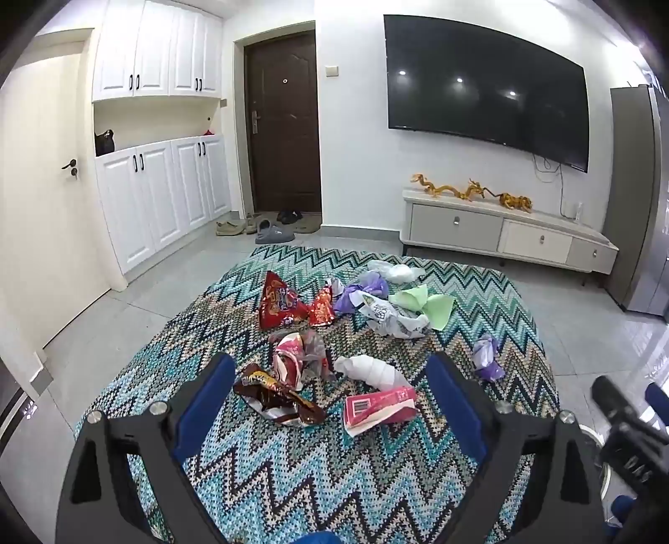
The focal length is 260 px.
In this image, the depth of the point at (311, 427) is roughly 9.0 in.
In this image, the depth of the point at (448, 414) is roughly 3.2 in.
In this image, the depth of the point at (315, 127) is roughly 81.5 in.
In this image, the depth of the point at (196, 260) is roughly 67.9 in.
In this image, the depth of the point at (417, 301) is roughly 13.2 in.
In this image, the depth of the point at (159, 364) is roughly 11.5 in.
